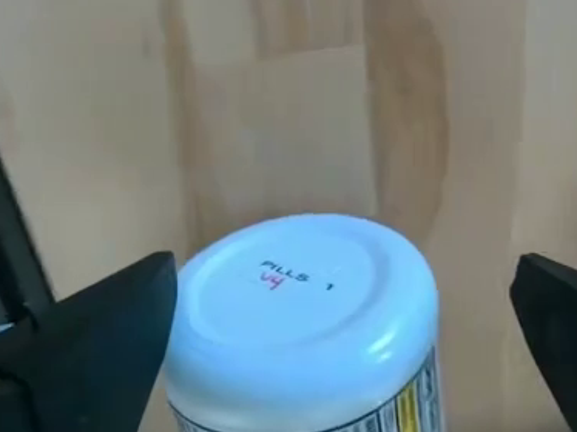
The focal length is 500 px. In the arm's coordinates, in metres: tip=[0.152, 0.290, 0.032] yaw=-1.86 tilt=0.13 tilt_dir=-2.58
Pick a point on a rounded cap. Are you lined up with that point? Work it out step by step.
Rounded cap: pixel (306, 337)
Going straight down, the gripper lands at: (358, 282)
Offset right in the picture: about -0.013 m
Offset up in the picture: about -0.003 m
Picture right, in the arm's axes = (cos(yaw), sin(yaw)) = (cos(-1.86), sin(-1.86)) = (-0.285, -0.958)
Picture up, in the arm's axes = (-sin(yaw), cos(yaw)) = (0.958, -0.285)
Move = offset right * picture right + offset up * picture up = -0.013 * (-0.285, -0.958) + (-0.003) * (0.958, -0.285) = (0.001, 0.013) m
New position = tip + move = (0.152, 0.290) + (0.001, 0.013) = (0.153, 0.303) m
Length of the move = sqrt(0.001^2 + 0.013^2) = 0.013 m
Lined up (within 0.02 m)? 0.013 < 0.02, so yes
